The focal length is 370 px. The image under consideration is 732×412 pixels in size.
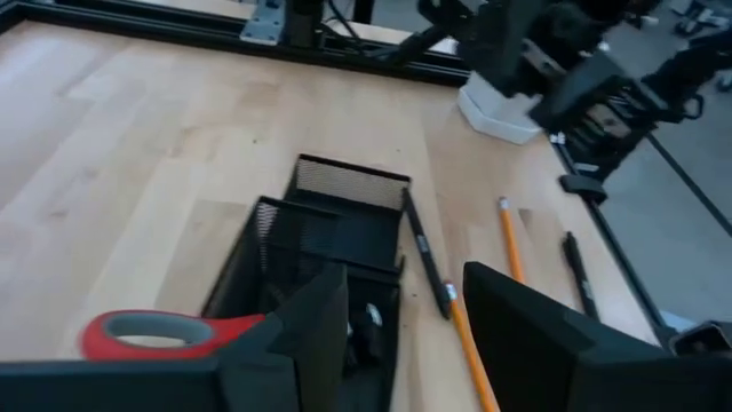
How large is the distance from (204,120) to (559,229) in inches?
16.00

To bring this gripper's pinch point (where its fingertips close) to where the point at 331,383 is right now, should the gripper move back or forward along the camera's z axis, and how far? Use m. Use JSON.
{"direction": "back", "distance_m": 0.028}

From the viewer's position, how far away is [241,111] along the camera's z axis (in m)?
0.432

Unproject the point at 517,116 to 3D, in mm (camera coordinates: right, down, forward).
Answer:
(188, -118, 467)

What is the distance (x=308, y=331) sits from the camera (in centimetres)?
6.6

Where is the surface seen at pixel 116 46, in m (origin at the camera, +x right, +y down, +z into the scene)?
(-0.330, -0.213, 0.477)

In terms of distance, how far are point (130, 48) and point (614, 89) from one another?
545mm

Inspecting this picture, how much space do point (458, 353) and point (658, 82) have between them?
1.970ft

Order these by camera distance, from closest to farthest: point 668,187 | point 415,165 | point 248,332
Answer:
point 248,332
point 415,165
point 668,187

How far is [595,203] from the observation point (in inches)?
17.22

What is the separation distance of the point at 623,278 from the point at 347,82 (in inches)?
15.95

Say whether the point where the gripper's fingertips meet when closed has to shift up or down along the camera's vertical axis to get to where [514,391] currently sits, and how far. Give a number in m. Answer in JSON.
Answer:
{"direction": "down", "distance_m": 0.019}

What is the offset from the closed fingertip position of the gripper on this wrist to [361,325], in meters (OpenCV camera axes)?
(-0.015, 0.062, 0.148)

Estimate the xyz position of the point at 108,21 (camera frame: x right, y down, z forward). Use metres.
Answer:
(-0.347, -0.251, 0.487)

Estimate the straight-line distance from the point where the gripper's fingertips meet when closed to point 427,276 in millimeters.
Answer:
222

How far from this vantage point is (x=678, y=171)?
2141 mm

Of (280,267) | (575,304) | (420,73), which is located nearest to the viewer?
(280,267)

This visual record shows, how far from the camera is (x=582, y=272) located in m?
0.348

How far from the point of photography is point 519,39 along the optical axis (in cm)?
21.4

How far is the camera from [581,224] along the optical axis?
1.330 feet

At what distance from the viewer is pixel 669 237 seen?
67.98 inches

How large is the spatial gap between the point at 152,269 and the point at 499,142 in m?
0.415

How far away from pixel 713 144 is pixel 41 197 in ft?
11.009

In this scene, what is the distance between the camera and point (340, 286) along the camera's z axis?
8.9cm

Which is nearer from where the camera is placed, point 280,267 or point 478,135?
point 280,267

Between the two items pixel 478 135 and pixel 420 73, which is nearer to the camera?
pixel 478 135

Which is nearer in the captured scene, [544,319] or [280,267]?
[544,319]
